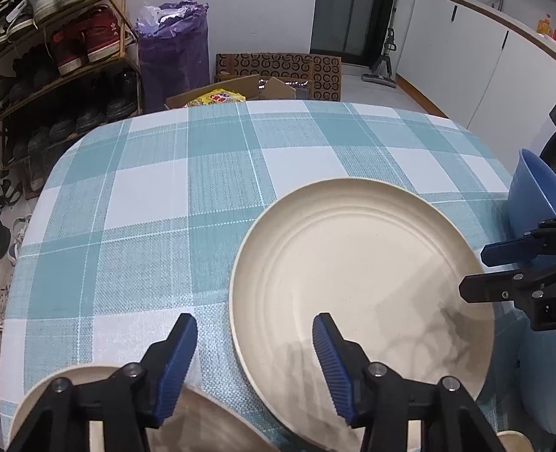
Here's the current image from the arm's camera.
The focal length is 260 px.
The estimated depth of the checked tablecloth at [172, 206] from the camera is 0.21 metres.
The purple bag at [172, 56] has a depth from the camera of 0.52 metres.
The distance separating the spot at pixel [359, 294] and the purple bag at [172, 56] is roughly 0.67 metres.
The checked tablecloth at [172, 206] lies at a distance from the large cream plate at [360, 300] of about 0.16 metres.
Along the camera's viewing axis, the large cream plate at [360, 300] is 0.17 metres out.
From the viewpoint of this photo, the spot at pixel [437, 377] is 0.14 metres away.
